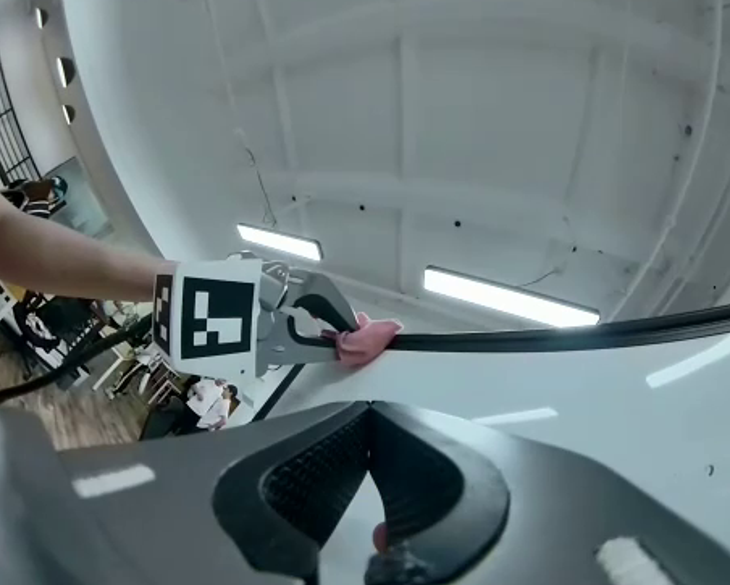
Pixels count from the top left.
which is deeper the spot at pixel x=178, y=91 or the spot at pixel x=162, y=320
Format: JSON Answer: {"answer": "spot at pixel x=178, y=91"}
Is it the spot at pixel x=440, y=160 or the spot at pixel x=335, y=209 that's farther from the camera? Format: JSON Answer: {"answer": "spot at pixel x=335, y=209"}
The spot at pixel x=440, y=160 to the spot at pixel x=446, y=262, how far? (in m) Format: JSON Answer: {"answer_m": 1.07}
I'd like the distance from the camera to the spot at pixel x=188, y=122. (in m) Format: JSON Answer: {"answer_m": 2.48}
Please estimate how far the spot at pixel x=360, y=236 lies from the spot at pixel x=162, y=320. (in m) Format: JSON Answer: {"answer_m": 2.91}
